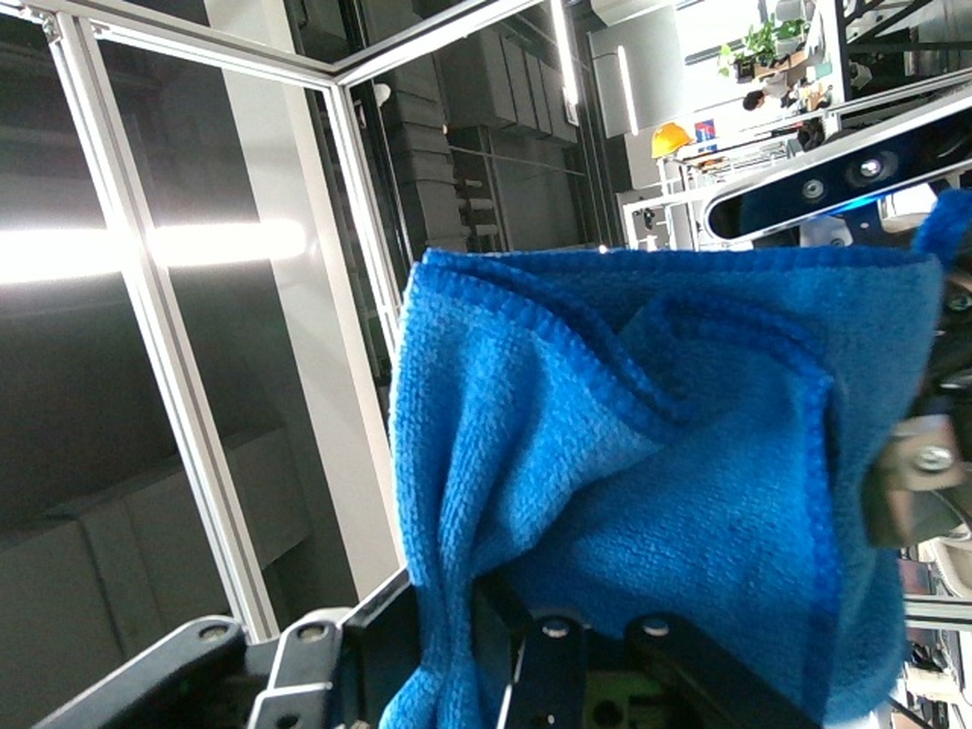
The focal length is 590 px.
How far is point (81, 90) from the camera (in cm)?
75.0
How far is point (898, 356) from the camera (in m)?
0.116
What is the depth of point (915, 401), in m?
0.129
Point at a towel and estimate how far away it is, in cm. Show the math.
Position in the image: (632, 432)
Edges: (394, 467), (874, 457)
Apparent span = sqrt((874 - 394)^2 + (467 - 457)^2) = 480 px
Actual span ≈ 9.8 cm
Distance from the camera = focal length * actual span / apparent span = 590 * 9.8 / 480 = 12.0 cm
